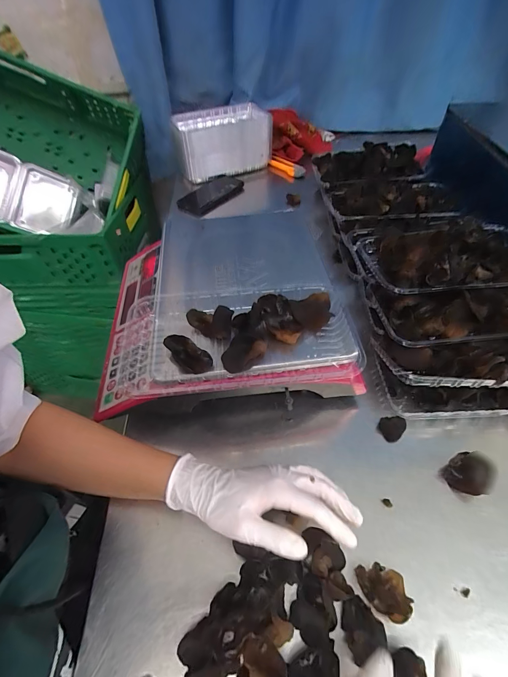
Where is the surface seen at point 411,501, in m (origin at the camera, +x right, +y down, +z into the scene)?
(0.169, 0.175, 0.349)

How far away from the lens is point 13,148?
102.0 centimetres

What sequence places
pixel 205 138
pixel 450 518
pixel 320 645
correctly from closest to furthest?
pixel 320 645 → pixel 450 518 → pixel 205 138

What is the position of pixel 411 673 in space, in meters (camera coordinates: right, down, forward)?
(0.123, 0.261, 0.253)

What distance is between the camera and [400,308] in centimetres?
43.0

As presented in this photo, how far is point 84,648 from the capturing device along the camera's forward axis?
0.924ft

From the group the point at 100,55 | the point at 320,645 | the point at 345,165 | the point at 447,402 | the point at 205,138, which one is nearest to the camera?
the point at 320,645

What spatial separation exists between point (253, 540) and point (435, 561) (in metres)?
0.184

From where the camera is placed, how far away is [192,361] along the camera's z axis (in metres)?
0.336

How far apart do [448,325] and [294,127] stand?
0.840 meters

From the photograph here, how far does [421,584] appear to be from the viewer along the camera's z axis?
29.8 cm

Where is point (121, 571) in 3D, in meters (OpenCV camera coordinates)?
(-0.129, 0.227, 0.316)

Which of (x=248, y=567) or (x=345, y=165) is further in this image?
(x=345, y=165)

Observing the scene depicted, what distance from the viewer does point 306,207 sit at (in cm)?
82.7

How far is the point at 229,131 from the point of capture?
0.876m

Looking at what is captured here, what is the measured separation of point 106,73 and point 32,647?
1.318 metres

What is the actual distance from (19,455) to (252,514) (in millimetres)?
234

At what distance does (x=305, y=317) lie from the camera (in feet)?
1.188

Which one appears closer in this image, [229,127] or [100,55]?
[229,127]

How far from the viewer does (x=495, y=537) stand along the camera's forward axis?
0.323 meters

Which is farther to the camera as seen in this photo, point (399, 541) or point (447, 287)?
point (447, 287)

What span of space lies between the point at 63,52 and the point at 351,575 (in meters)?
1.510

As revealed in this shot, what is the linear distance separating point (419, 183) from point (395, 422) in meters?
0.533
